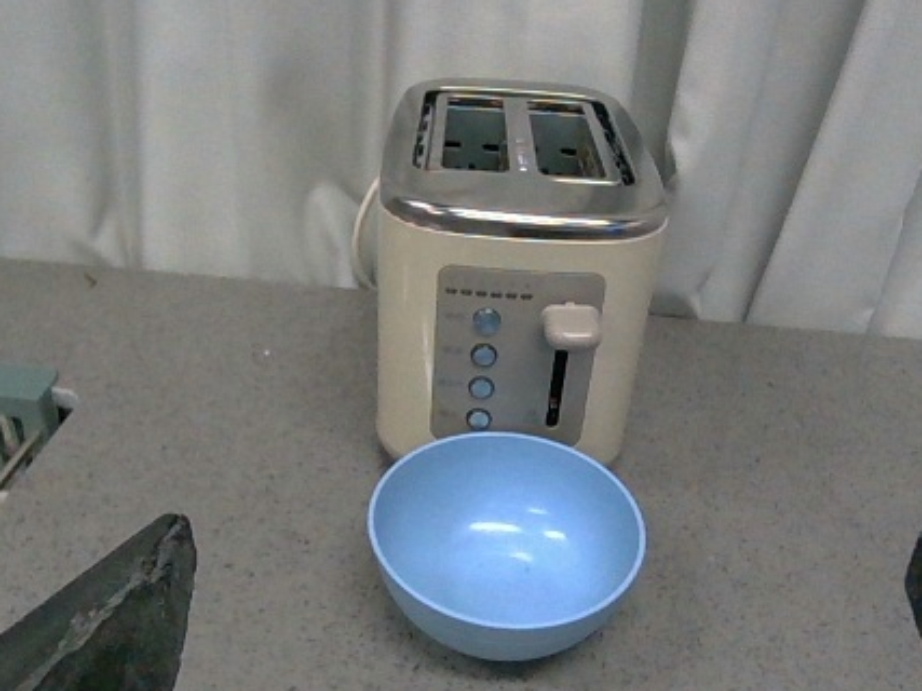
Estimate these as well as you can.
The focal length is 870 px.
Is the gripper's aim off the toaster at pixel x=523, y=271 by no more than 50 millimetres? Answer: no
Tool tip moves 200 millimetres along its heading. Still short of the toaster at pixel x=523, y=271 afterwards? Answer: yes
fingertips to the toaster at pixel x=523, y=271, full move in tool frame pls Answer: 20 millimetres right, 95 millimetres down and 318 millimetres forward
